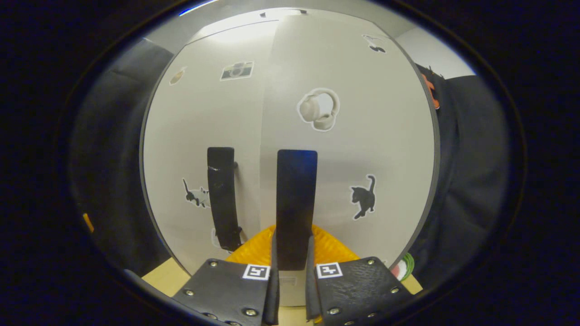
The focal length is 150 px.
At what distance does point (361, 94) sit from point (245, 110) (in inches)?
4.86

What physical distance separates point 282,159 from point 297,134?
3.9cm

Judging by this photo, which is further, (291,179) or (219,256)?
(219,256)

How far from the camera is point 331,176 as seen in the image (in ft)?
0.431

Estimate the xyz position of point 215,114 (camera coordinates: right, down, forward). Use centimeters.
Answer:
(-8.4, -6.6, 13.9)

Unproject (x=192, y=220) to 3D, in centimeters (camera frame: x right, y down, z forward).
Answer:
(-13.0, 8.1, 14.8)

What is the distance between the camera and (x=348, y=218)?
0.135 metres

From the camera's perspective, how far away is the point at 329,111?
125 millimetres

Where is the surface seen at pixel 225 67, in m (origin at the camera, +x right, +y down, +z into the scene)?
(-0.089, -0.153, 0.140)

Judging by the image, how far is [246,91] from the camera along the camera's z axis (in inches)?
5.32

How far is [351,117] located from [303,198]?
97mm

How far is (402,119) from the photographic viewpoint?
12.2 cm

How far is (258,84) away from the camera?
13.3cm

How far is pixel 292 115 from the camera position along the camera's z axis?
0.127 m

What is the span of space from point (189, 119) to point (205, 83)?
0.202 feet

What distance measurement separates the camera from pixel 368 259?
0.202 ft

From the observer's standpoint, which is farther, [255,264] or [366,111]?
[366,111]

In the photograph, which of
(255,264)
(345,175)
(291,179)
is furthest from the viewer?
(345,175)

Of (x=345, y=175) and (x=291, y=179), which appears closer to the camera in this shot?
(x=291, y=179)

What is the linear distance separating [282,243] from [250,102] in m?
0.157

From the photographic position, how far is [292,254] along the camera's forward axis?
0.108 m

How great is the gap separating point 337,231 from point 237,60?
27.2 cm

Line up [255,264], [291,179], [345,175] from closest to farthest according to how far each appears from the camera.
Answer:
1. [255,264]
2. [291,179]
3. [345,175]
